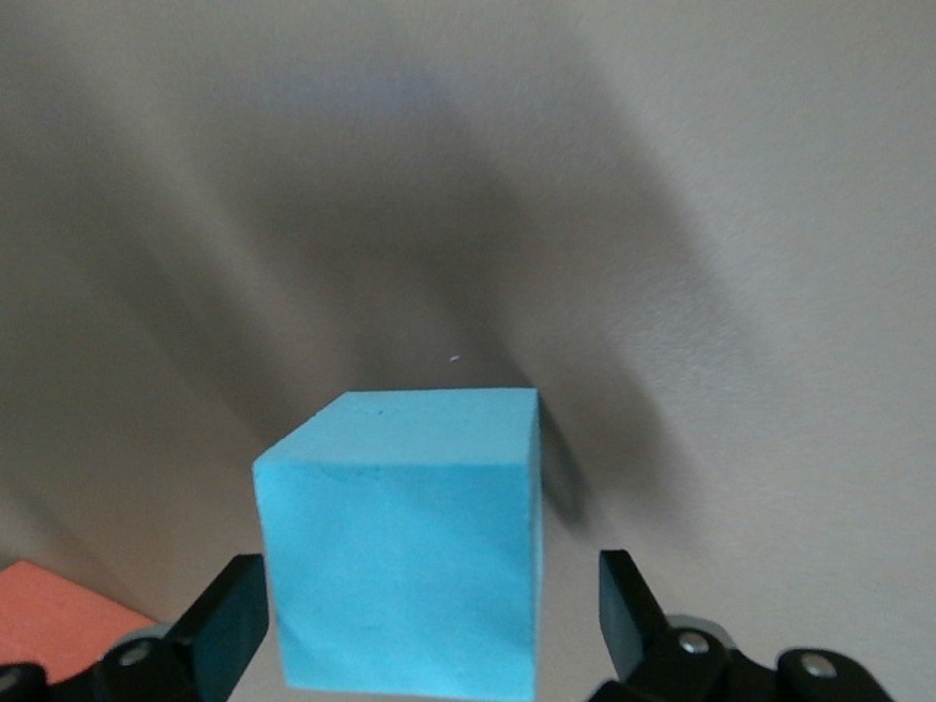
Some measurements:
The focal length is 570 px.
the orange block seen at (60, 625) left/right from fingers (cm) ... left 13
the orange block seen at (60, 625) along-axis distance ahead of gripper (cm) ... 3
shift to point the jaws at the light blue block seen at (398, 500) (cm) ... left 0, up 3
